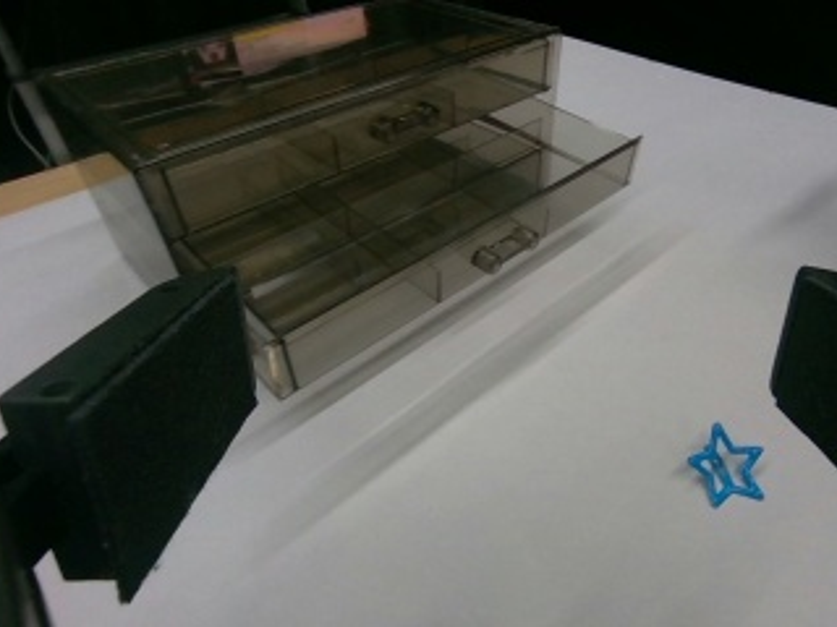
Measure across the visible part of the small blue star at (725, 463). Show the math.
Real span ≈ 2.5 cm
Edges: (725, 432), (725, 497)
Apparent span = 497 - 432 = 65 px
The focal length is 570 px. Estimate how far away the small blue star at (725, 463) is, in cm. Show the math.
Distance from the camera = focal length × real span / apparent span = 570 × 2.5 / 65 = 21.9 cm
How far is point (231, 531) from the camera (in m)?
0.21
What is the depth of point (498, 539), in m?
0.21
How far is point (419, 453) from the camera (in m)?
0.24
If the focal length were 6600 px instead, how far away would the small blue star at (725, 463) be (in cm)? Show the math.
Distance from the camera = focal length × real span / apparent span = 6600 × 2.5 / 65 = 253.8 cm
